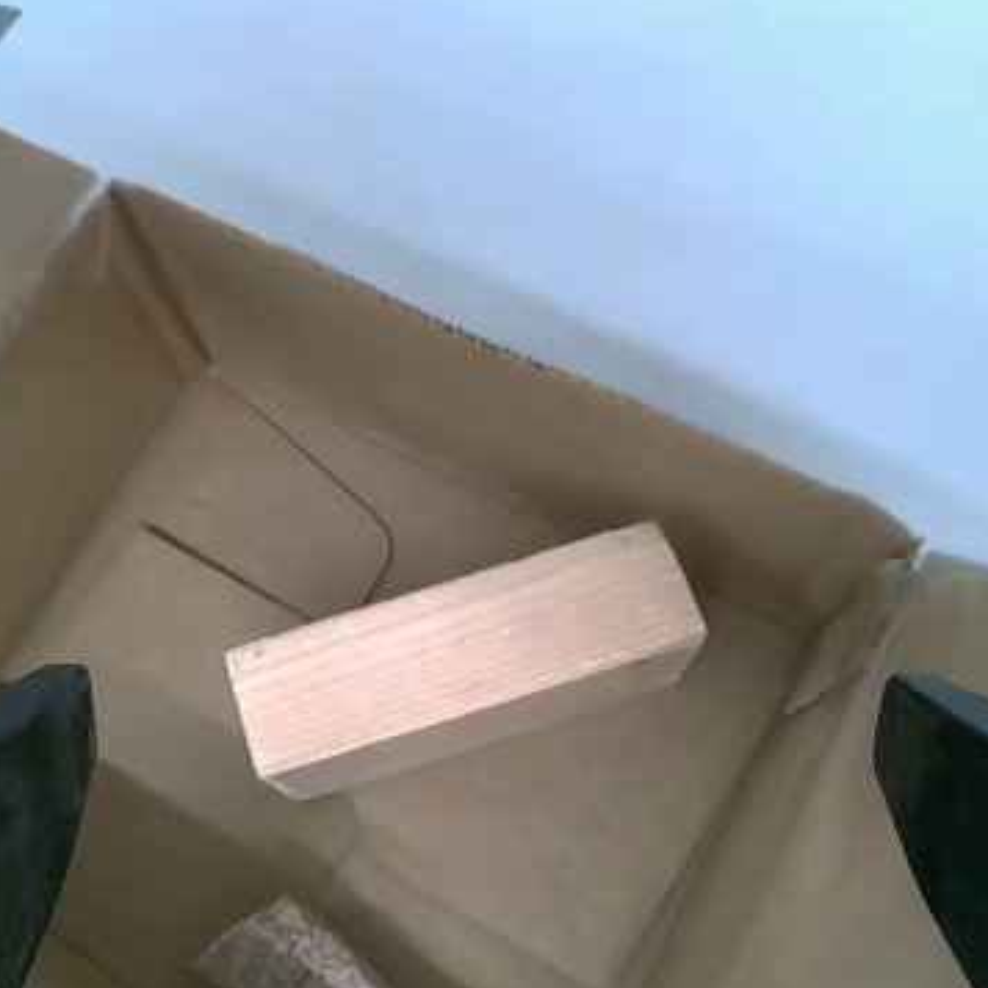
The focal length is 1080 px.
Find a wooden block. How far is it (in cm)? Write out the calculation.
Position in the image: (552, 637)
Edge pixels: (244, 732), (691, 594)
Span in pixels = √((691 - 244)² + (732 - 594)²) = 468 px
Physical span ≈ 12.3 cm
Depth = focal length × physical span / span in pixels = 1080 × 12.3 / 468 = 28.4 cm
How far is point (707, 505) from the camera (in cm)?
29.0
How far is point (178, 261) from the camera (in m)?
0.331
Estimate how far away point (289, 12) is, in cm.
46.5
